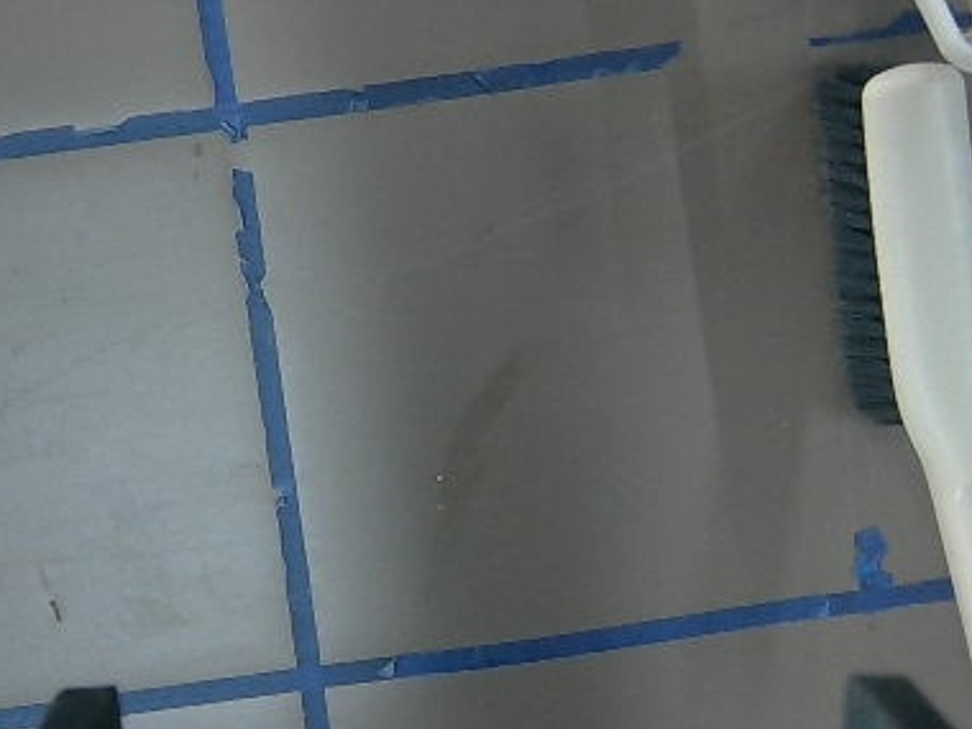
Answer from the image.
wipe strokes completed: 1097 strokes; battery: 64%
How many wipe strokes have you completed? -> 1097 strokes
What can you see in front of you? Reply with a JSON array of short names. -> ["brush with white handle and dark bristles", "blue tape strips", "grey surface", "thin white curved object", "dark gripper tips"]
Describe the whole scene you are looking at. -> You are looking down at a flat, greyish surface with worn strips of blue tape forming a grid. A white-handled brush with dark bristles lies at the right edge, and part of a thin white curved object shows in the top right corner. The dark tips of your gripper are visible at the bottom.
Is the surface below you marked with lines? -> Yes, lines run across the surface and cross each other.
Please say distance from gripper finger tip until the brush located at <940, 387>. Use inches. No need to be exact. -> 13
